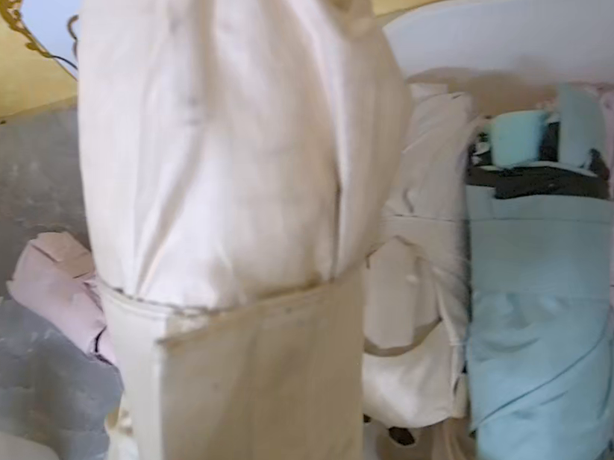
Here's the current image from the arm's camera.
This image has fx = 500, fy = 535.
Prompt: From the camera, how far is the upright cream fabric umbrella located at (229, 128)?
Response: Around 6.8 cm.

Prompt: From the camera, how far is the point at (243, 290)?
Response: Around 6.9 cm.

Prompt: From the camera, how far is the point at (189, 398)?
Response: Around 6.6 cm.

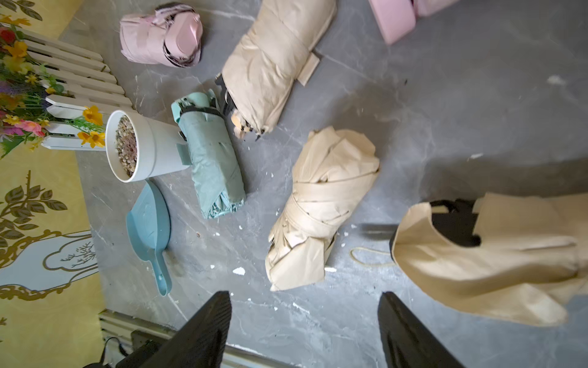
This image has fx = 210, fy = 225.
Prompt: From the camera, how far is the point at (189, 102)?
Response: Around 27.5 cm.

Prompt: From the camera, how far is the beige umbrella located at (322, 207)?
Response: Around 19.1 cm.

Prompt: From the camera, how far is the point at (408, 173)?
Response: Around 20.7 cm.

